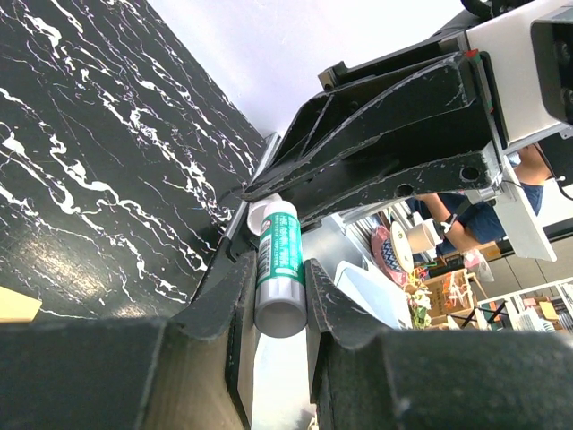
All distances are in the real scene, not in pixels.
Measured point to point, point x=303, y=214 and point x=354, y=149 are 4.5cm apart.
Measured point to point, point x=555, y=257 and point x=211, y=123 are 91.4cm apart.
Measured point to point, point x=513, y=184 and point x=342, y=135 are 95.5cm apart.
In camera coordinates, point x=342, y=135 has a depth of 17.3cm.
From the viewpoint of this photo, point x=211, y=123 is 64.0cm away.
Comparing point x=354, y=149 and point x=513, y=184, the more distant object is point x=513, y=184.
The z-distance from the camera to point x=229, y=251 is 52.7cm.
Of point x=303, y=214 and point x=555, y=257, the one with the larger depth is point x=555, y=257.
